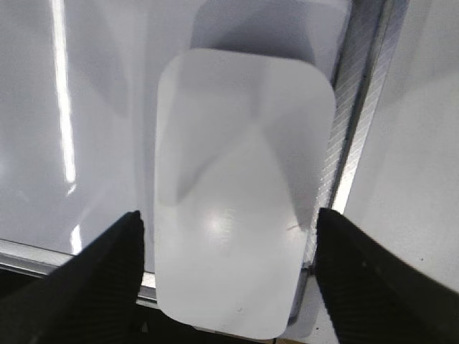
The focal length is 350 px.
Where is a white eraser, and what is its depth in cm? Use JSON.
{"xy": [244, 179], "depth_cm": 12.9}
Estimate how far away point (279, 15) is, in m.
0.135
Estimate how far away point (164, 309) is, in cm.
16.4
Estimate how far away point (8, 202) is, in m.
0.198
